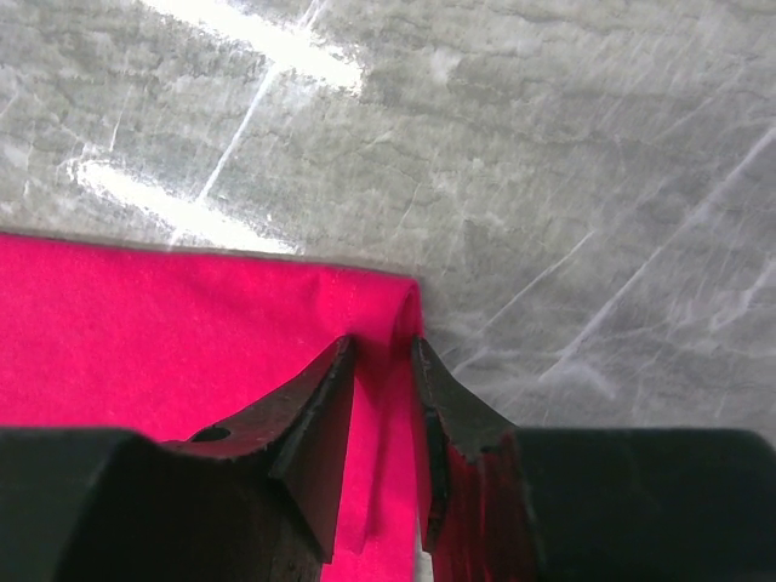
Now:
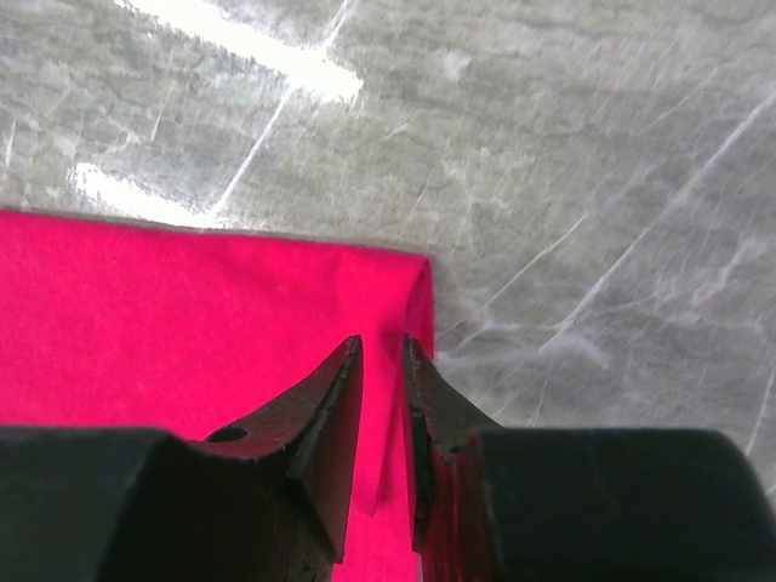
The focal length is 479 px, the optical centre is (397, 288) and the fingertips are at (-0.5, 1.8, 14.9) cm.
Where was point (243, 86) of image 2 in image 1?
[207, 91]
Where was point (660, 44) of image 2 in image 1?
[677, 39]
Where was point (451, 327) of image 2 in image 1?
[442, 354]
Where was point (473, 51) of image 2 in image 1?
[463, 49]
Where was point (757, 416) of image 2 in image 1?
out of view
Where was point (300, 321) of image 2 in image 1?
[277, 347]
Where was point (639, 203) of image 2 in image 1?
[652, 219]
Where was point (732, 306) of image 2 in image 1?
[755, 332]
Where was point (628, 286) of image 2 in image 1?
[638, 311]
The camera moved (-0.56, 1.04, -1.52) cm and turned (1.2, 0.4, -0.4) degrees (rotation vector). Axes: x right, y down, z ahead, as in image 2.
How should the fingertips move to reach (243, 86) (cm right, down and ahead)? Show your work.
Match in image 1: (207, 91)
Lens distortion: small
With the camera's turn undone = (207, 91) rotated by (-1.2, -0.4, 0.4) degrees = (206, 101)
Parallax in x = 206 - 243 = -37 px
Pixels from centre = 206 - 397 = -191 px
Depth = (focal length * move right - pixels from centre * move ahead) / parallax = (479 * (-0.56) - (-191) * (-1.52)) / (-37) = (-268.24 - 290.32) / (-37) = -558.56 / (-37) = 15.1 cm
Right of the camera = (x - centre x) * depth / focal length = (243 - 397) * 15.1 / 479 = -4.9 cm
Down from the camera = (y - centre y) * depth / focal length = (86 - 288) * 15.1 / 479 = -6.4 cm
From the fingertips = (right, down, depth) - fingertips = (-4.9, -6.4, 15.1) - (-0.5, 1.8, 14.9) = (-4.4, -8.2, 0.2) cm
Between the fingers? no
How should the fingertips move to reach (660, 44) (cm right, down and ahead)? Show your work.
Match in image 1: (677, 39)
Lens distortion: small
With the camera's turn undone = (677, 39) rotated by (-1.2, -0.4, 0.4) degrees = (671, 54)
Parallax in x = 671 - 660 = 11 px
Pixels from centre = 671 - 397 = 274 px
Depth = (focal length * move right - pixels from centre * move ahead) / parallax = (479 * (-0.56) - 274 * (-1.52)) / 11 = (-268.24 - (-416.48)) / 11 = 148.24 / 11 = 13.5 cm
Right of the camera ~ 7.5 cm
Down from the camera ~ -7.0 cm
From the fingertips = (right, down, depth) - fingertips = (7.5, -7.0, 13.5) - (-0.5, 1.8, 14.9) = (8.0, -8.8, -1.4) cm
Between the fingers? no
